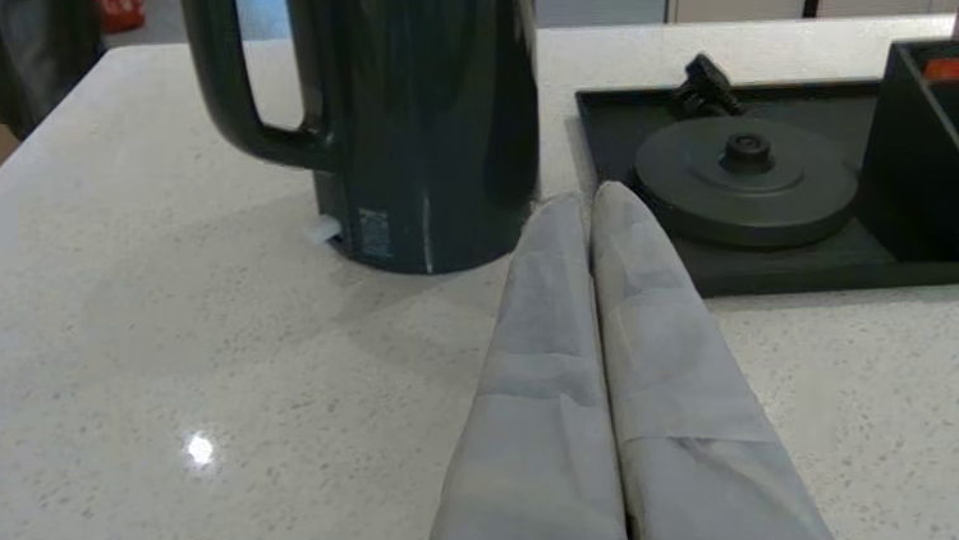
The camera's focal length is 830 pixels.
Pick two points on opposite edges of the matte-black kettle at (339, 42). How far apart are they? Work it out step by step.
True size ≈ 17.1 cm
Edge pixels: (191, 46), (533, 37)
Size in pixels = sqrt((533 - 191)^2 + (46 - 37)^2) = 342 px
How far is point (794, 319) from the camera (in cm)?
44.4
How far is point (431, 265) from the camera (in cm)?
47.7
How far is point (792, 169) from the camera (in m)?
0.528
